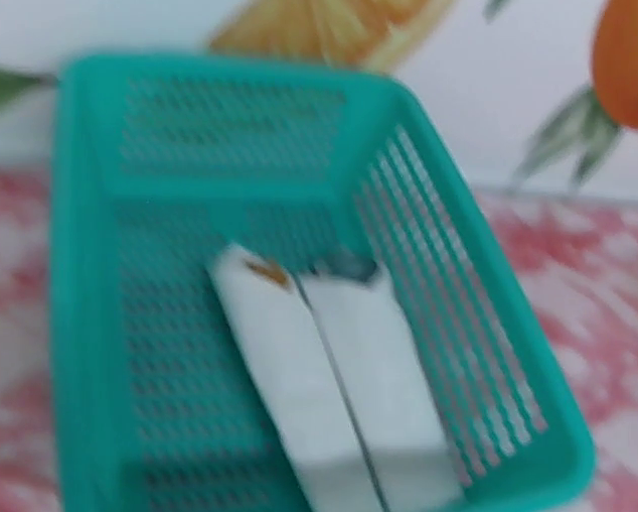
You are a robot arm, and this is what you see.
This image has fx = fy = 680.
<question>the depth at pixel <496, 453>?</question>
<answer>37.7 cm</answer>
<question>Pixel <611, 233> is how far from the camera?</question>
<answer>65.5 cm</answer>
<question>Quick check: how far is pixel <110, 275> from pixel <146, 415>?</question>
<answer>10.6 cm</answer>
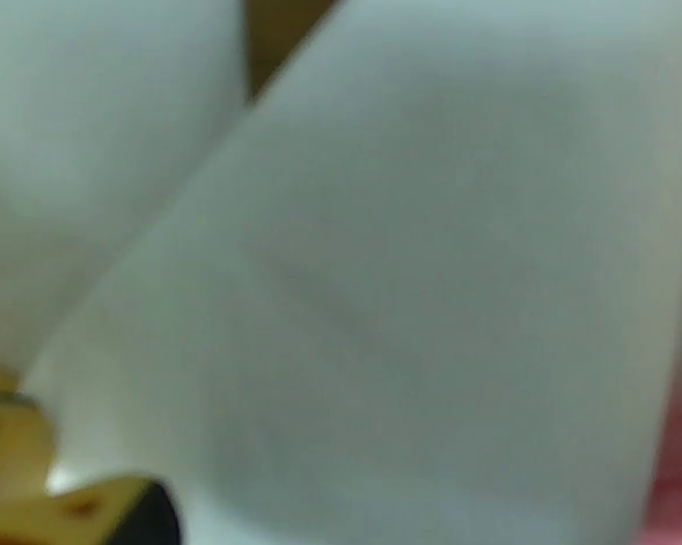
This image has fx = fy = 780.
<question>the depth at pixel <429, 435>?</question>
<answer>9.0 cm</answer>
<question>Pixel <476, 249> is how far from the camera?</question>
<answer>8.1 cm</answer>
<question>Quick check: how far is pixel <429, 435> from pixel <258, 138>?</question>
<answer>3.9 cm</answer>
